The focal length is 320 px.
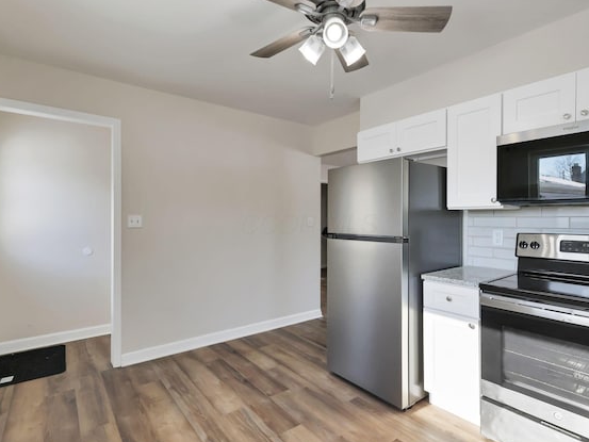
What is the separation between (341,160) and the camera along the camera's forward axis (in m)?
5.54

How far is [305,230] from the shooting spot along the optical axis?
13.4 ft

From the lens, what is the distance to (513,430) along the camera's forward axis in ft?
5.40

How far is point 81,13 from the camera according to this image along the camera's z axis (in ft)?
6.35

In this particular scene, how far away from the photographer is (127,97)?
9.65 ft

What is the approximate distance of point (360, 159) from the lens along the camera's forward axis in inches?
115

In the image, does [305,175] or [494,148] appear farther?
[305,175]

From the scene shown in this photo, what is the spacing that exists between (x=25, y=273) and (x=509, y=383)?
4.20 meters

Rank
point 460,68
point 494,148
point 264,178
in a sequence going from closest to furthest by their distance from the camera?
point 494,148 < point 460,68 < point 264,178

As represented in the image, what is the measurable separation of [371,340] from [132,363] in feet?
6.95

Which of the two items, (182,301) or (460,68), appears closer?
(460,68)

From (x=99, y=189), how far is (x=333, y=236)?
9.01 feet

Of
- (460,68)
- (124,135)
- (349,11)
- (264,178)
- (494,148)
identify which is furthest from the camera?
(264,178)

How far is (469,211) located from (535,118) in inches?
31.6

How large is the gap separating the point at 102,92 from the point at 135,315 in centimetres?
197

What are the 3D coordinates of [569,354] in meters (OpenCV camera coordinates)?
(1.33, 0.64, 1.49)

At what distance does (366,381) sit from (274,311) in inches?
67.1

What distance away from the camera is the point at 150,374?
8.96ft

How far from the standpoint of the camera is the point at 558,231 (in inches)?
77.0

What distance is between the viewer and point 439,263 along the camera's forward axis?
228cm

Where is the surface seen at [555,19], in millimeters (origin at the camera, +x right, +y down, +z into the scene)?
(1585, -1221, 1888)

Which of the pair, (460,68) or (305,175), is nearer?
(460,68)

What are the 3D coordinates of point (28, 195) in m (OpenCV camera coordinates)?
(-2.62, -0.25, 3.31)
